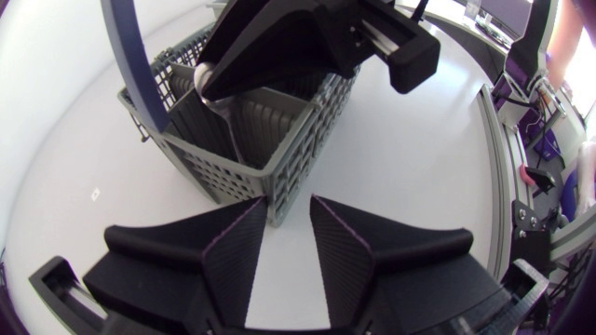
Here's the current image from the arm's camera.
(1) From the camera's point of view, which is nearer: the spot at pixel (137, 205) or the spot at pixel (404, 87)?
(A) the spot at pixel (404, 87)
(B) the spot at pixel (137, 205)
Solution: A
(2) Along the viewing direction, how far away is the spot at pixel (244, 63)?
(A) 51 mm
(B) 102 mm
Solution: B
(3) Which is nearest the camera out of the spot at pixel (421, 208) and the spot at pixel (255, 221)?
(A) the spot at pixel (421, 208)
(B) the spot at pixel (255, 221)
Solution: B
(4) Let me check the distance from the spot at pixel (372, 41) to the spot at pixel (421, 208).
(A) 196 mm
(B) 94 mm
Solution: A
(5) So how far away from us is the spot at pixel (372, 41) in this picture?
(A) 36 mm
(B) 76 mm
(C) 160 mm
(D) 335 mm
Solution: B
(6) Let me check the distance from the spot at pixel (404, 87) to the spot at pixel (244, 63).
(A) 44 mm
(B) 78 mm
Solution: B
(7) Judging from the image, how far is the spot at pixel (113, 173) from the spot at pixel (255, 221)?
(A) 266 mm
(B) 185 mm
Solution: A
